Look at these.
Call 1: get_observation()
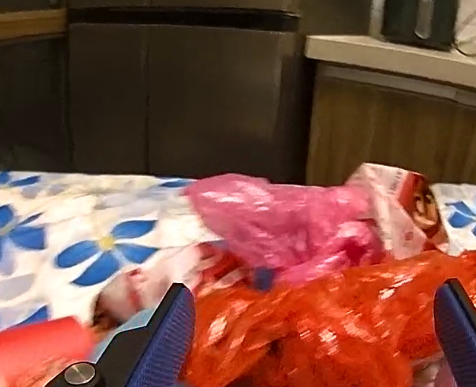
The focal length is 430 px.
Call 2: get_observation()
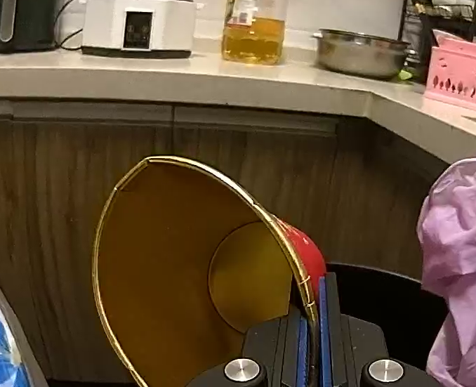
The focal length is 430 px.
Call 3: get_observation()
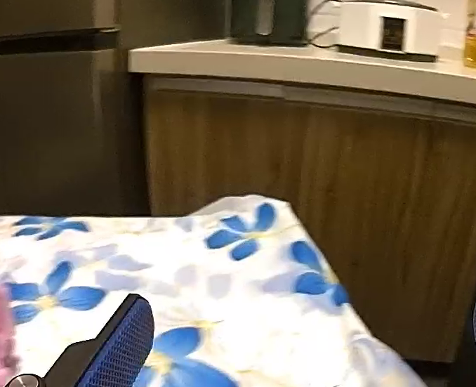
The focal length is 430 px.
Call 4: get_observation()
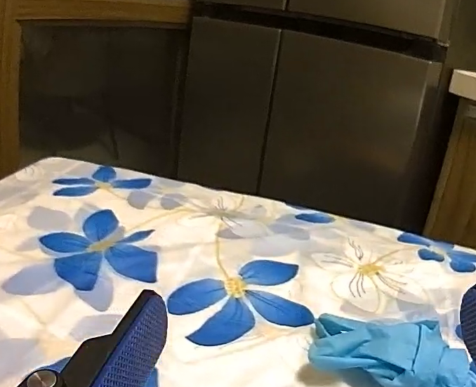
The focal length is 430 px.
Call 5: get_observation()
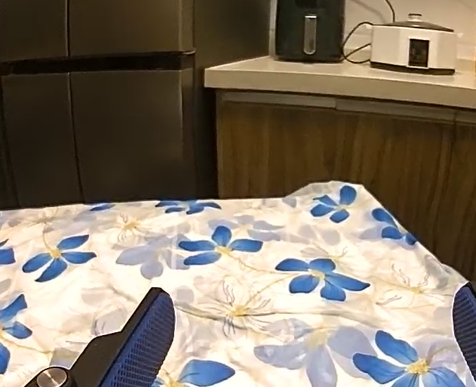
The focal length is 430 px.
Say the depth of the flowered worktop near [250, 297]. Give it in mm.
419mm
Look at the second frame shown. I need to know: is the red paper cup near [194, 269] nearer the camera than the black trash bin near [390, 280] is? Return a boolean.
True
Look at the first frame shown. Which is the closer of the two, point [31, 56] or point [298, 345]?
Point [298, 345]
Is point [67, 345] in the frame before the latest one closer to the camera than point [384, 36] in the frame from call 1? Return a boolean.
True
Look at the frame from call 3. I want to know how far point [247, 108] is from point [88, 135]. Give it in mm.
338mm
